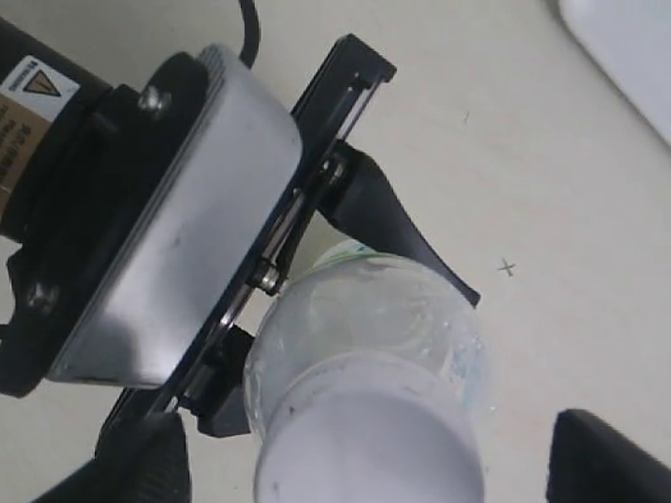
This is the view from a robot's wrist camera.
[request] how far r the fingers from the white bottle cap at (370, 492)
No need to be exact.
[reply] 1cm
